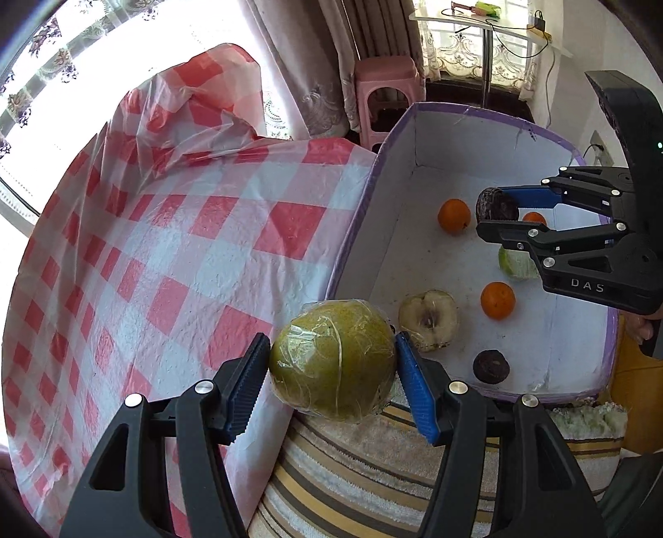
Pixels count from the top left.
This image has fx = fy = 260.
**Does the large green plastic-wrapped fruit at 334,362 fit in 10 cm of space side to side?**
Yes.

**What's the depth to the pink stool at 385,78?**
Around 80.9 cm.

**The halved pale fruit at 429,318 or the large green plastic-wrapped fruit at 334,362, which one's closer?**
The large green plastic-wrapped fruit.

